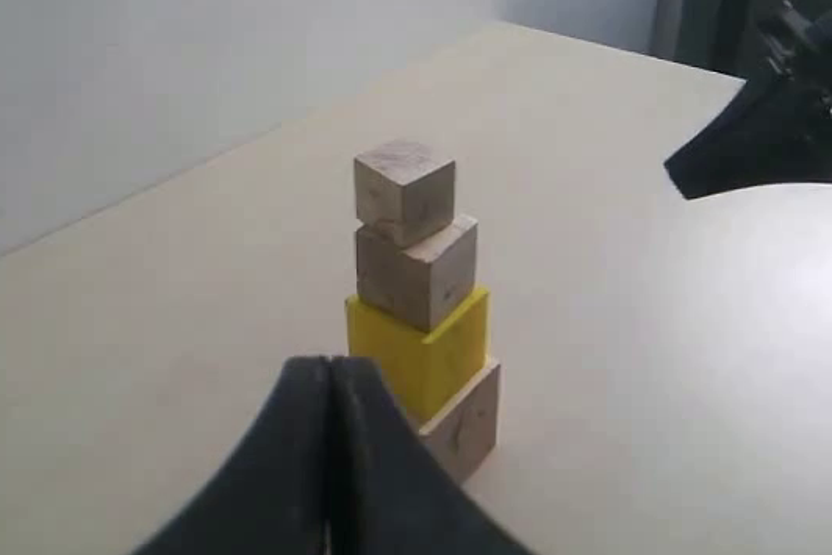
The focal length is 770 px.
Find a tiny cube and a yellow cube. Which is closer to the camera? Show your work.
Tiny cube: pixel (405, 185), depth ~ 38.0 cm
Yellow cube: pixel (427, 368), depth ~ 42.2 cm
Compare the depths: 38.0 < 42.2
Answer: tiny cube
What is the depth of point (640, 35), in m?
1.527
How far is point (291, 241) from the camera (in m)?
0.738
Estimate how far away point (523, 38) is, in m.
1.121
